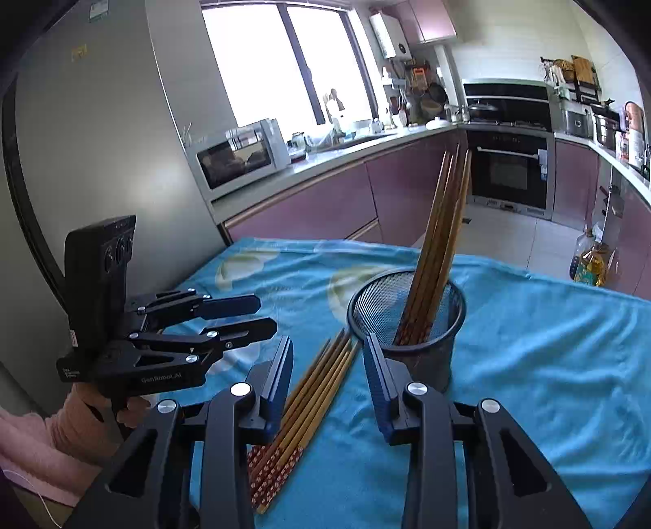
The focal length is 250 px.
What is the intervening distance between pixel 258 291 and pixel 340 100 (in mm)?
1421

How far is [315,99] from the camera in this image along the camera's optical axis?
155.7 cm

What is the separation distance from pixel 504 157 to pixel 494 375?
226.0 cm

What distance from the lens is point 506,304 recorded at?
0.843 ft

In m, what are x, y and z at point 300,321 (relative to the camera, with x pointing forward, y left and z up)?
(0.348, 0.037, -0.056)

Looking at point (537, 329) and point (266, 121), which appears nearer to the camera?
point (537, 329)

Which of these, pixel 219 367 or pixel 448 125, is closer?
pixel 219 367

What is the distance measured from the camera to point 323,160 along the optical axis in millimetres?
1014

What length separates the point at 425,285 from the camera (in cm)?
19.4

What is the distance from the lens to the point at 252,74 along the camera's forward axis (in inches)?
45.82

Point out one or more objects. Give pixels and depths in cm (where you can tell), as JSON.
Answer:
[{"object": "mesh cup", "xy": [423, 346]}, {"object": "loose chopsticks", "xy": [309, 403], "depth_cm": 23.6}]

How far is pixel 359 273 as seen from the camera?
39.6cm

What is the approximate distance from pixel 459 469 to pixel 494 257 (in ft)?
5.48

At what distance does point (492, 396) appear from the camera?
7.08 inches

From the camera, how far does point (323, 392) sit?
24.3cm

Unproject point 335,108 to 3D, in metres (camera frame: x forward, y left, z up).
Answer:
(1.323, -0.052, 1.115)

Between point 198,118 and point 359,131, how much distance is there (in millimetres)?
1237

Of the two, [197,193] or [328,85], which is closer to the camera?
[197,193]
